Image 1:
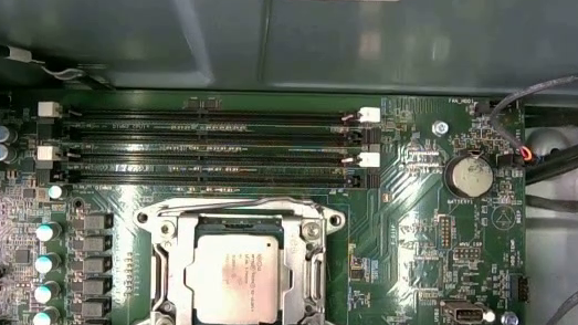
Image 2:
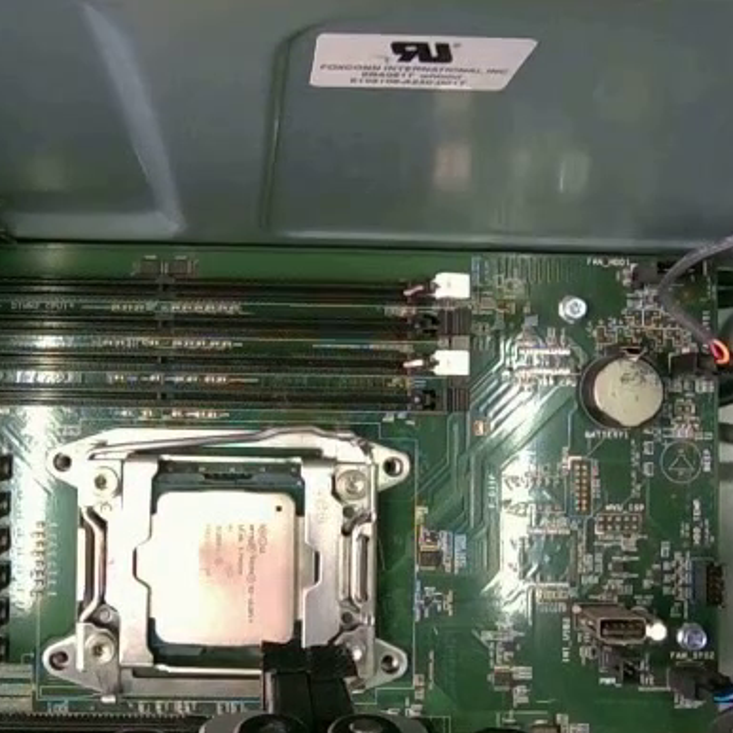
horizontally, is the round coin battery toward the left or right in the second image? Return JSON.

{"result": "right"}

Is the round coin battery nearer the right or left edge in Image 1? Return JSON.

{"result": "right"}

